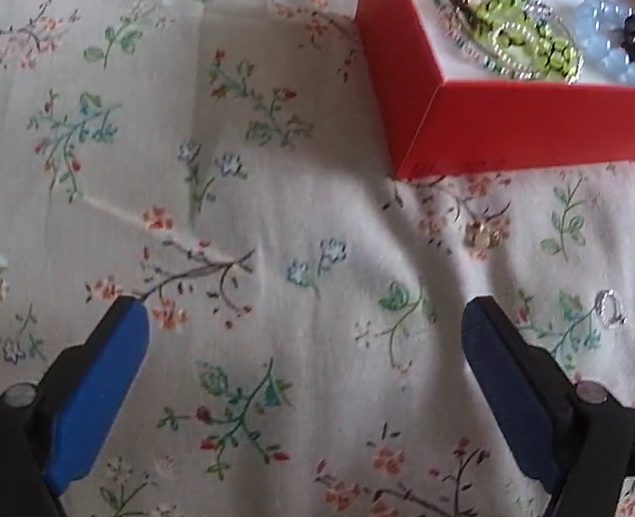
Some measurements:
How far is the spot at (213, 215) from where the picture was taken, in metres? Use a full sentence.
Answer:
The spot at (213, 215) lies at roughly 0.154 metres from the camera.
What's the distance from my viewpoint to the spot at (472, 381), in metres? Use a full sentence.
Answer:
The distance from the camera to the spot at (472, 381) is 0.149 metres.
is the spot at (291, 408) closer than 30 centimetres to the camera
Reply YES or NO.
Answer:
YES
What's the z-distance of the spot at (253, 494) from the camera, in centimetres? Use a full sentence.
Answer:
The distance between the lens and the spot at (253, 494) is 12.9 centimetres.
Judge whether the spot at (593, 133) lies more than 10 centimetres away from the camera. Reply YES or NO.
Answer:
YES
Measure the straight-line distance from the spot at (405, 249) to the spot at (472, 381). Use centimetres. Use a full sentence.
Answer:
The actual distance between the spot at (405, 249) and the spot at (472, 381) is close to 5.5 centimetres.
